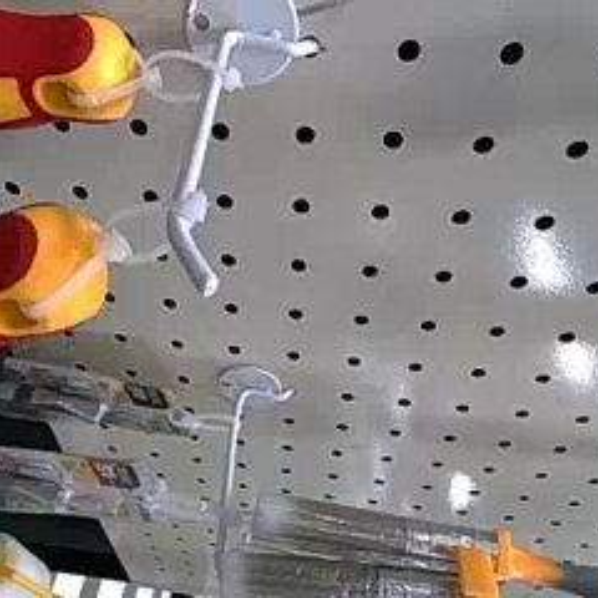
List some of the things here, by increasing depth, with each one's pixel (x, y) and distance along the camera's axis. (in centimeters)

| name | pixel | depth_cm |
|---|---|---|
| white metal hook | [188, 210] | 10.4 |
| white metal hook | [242, 384] | 28.1 |

